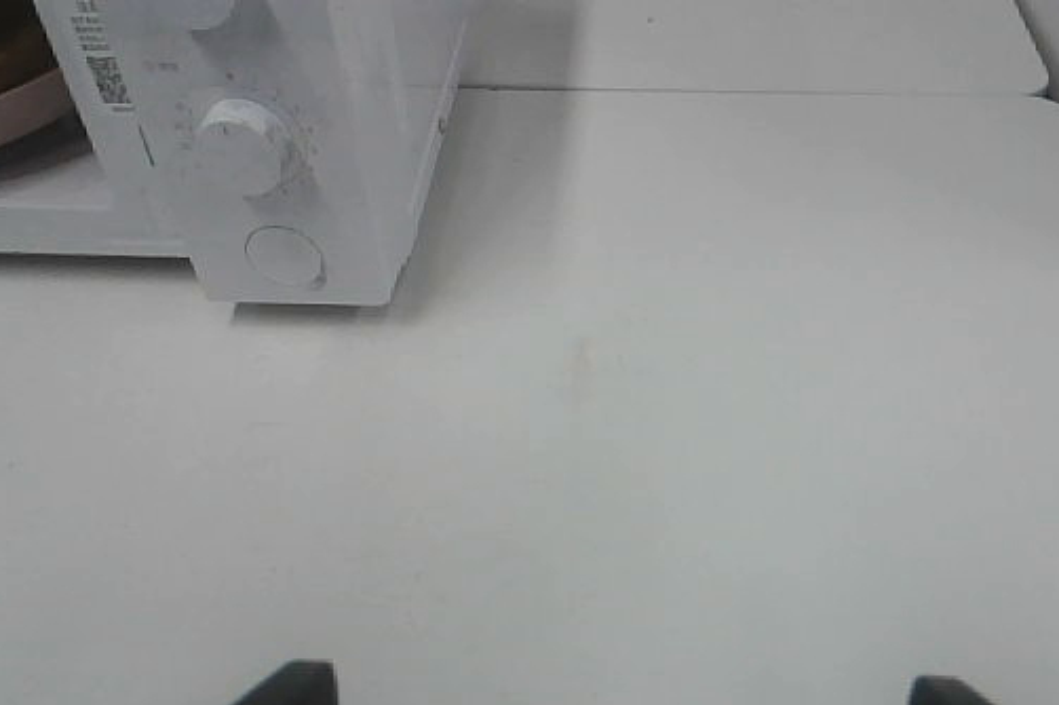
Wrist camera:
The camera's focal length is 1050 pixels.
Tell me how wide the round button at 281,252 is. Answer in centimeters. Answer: 3.5
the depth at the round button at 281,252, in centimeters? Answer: 50.0
